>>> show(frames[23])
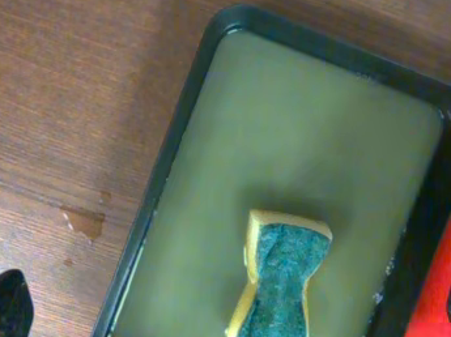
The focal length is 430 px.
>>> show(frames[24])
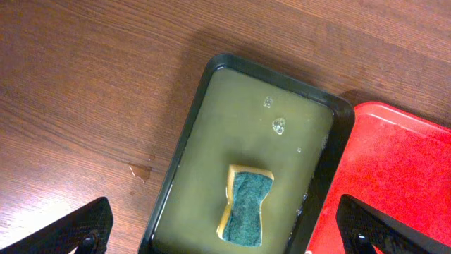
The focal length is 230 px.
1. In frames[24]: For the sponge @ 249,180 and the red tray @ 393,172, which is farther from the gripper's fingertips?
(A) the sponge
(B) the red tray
B
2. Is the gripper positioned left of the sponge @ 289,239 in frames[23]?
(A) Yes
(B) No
A
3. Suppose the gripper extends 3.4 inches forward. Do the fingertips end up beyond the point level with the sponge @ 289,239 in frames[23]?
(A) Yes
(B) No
B
